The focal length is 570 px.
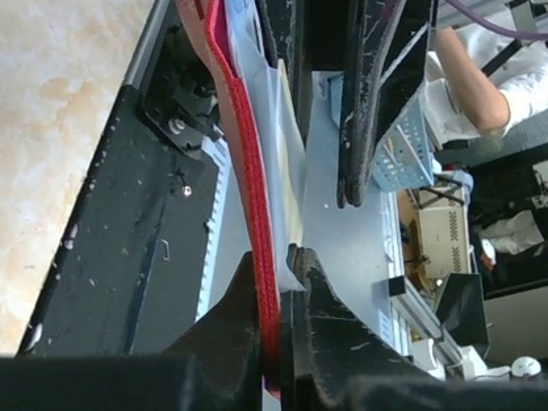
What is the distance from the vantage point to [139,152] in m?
0.41

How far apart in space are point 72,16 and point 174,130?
4.32 inches

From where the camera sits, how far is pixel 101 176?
37.4 centimetres

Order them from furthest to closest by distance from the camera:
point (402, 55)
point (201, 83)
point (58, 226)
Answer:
point (201, 83)
point (58, 226)
point (402, 55)

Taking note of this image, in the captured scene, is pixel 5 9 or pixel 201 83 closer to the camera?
pixel 5 9

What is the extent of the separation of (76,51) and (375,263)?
0.53 m

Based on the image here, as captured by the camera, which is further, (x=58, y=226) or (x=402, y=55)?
(x=58, y=226)

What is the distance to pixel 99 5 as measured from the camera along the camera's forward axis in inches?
16.82

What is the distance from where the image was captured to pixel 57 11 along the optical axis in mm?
385

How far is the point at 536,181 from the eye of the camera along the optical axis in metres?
4.21

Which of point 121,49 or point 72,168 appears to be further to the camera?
point 121,49

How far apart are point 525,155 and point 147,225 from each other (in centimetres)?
430.9

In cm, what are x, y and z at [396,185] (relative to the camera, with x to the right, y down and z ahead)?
(19.7, -3.2, 91.4)

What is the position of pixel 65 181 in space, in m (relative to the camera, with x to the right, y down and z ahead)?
(-0.127, -0.015, 0.346)

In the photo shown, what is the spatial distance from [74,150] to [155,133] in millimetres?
86

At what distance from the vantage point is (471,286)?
2.87 meters

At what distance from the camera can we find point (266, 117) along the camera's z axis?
126 millimetres

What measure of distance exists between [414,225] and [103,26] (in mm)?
2830

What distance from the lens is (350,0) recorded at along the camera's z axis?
0.679ft

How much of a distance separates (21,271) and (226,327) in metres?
0.24

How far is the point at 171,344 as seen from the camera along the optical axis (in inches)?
3.47

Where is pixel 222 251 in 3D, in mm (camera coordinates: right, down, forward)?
(-42, 37, 468)

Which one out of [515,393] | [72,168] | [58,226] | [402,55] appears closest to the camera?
[515,393]
